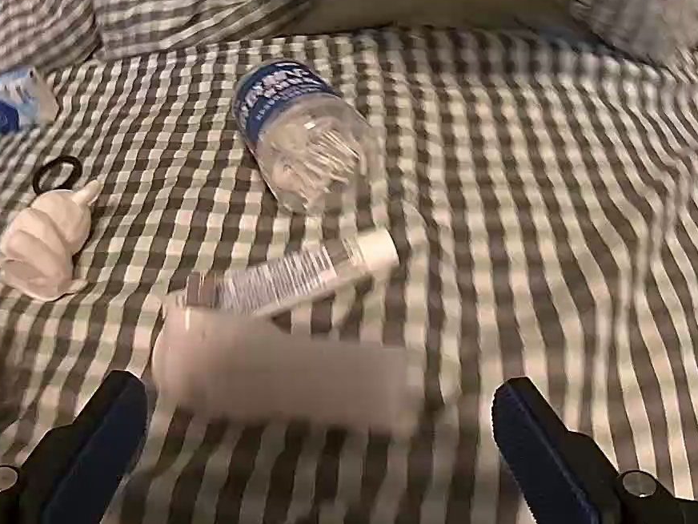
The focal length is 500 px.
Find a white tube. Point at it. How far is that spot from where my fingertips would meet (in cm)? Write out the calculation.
Where the fingertips would meet: pixel (326, 379), depth: about 12.9 cm
White tube: pixel (217, 365), depth: about 17.7 cm
Forward = object depth - fingertip depth = 17.7 - 12.9 = 4.8 cm
Right of the fingertips: about -4.0 cm
Down from the fingertips: about 0.9 cm
Distance = sqrt(forward^2 + right^2 + down^2) = sqrt(4.8^2 + (-4.0)^2 + 0.9^2) = 6.3 cm
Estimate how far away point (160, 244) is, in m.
0.264
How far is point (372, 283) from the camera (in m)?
0.227
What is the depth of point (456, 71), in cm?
34.5
